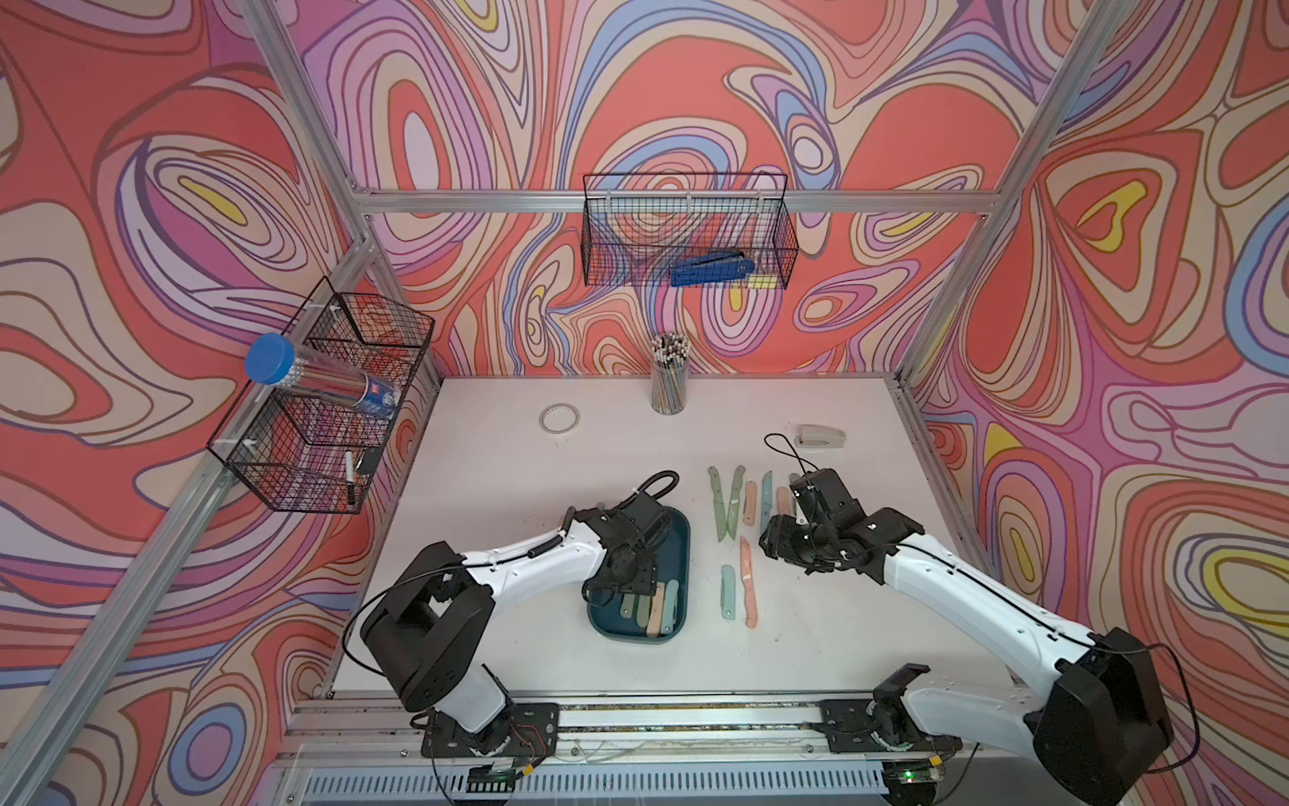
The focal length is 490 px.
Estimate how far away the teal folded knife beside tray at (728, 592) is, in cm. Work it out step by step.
Actual size ≈ 9.8 cm
Endpoints: (728, 564), (728, 620)
Apparent size = 620 - 564 = 56 px
Distance from the camera = focal length * actual size / apparent size = 490 * 9.8 / 56 = 85.8 cm
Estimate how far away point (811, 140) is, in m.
0.87
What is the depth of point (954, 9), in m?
0.73
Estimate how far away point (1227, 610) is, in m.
0.57
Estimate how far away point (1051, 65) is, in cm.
77.0
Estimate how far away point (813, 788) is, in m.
0.71
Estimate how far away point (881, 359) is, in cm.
125.0
